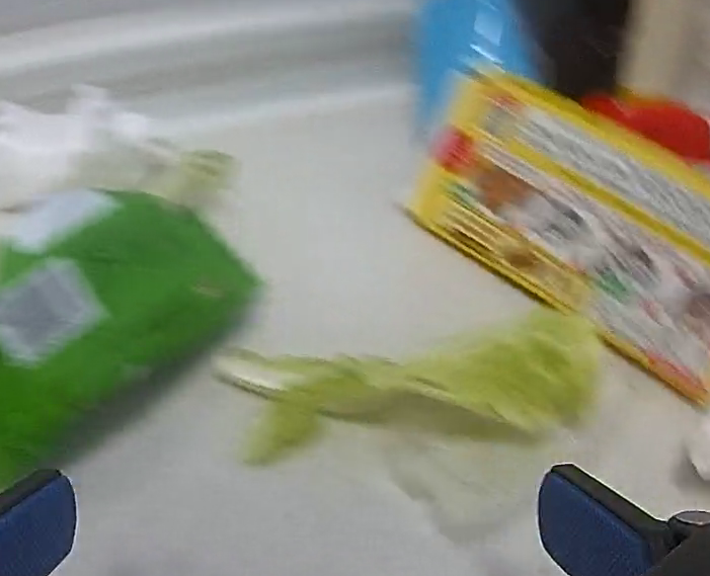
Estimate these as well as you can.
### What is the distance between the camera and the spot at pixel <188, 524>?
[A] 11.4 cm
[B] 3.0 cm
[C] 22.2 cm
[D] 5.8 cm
C

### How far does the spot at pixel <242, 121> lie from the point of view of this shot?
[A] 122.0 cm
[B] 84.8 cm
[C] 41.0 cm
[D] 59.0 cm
C

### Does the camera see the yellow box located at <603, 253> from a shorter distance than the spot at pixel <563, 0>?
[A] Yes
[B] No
A

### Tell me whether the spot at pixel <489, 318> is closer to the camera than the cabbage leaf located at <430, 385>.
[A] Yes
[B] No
B

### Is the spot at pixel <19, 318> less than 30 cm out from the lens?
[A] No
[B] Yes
B

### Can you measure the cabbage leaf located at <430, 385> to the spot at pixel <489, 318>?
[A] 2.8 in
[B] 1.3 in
A

